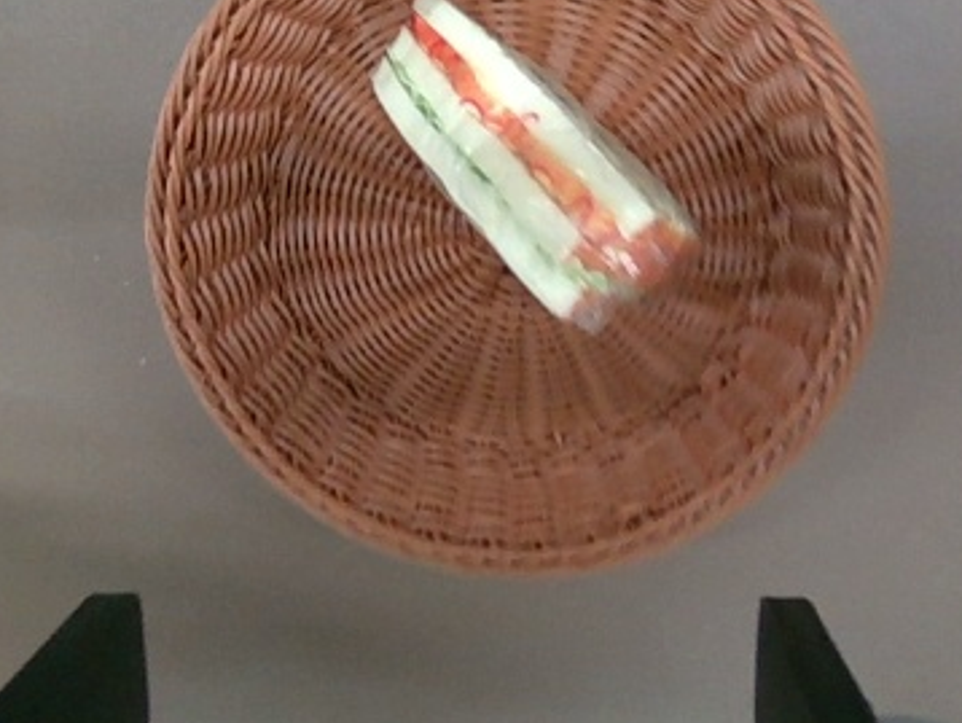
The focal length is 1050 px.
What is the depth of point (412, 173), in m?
0.44
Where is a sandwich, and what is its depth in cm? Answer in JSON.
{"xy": [525, 159], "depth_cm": 35.5}
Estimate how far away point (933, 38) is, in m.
0.44
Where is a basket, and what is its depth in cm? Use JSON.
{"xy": [288, 396], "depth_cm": 45.9}
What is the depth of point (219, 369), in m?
0.43
